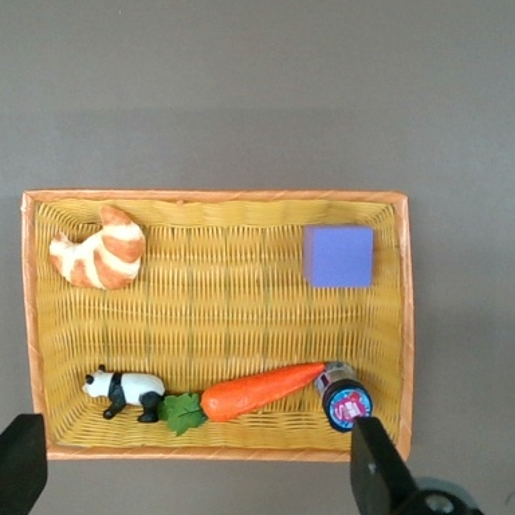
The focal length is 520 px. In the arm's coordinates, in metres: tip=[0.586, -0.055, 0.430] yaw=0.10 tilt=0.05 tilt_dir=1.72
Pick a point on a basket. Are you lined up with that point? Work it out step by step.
Basket: at (219, 306)
Going straight down, the gripper lands at: (223, 291)
Error right in the image ≈ -0.005 m
Error up in the image ≈ -0.017 m
Image right, in the arm's axes = (cos(yaw), sin(yaw)) = (cos(0.10), sin(0.10)) = (0.995, 0.100)
Image up, in the arm's axes = (-sin(yaw), cos(yaw)) = (-0.100, 0.995)
Move = error right · image right + error up · image up = -0.005 · (0.995, 0.100) + (-0.017) · (-0.100, 0.995) = (-0.003, -0.017) m
Goal = tip + move = (0.586, -0.055) + (-0.003, -0.017) = (0.583, -0.072) m
Distance to move = √((-0.003)² + (-0.017)²) = 0.017 m
Lined up (within 0.02 m)? 0.017 < 0.02, so yes
